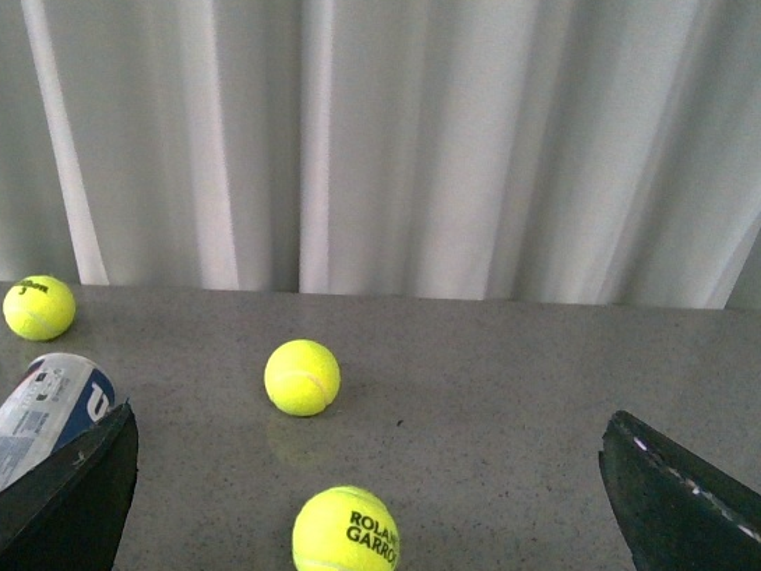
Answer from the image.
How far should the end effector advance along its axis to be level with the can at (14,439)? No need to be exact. 20 centimeters
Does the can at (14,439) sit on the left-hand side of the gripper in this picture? Yes
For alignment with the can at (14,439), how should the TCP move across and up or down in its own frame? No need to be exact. 21 centimeters left, then 20 centimeters down
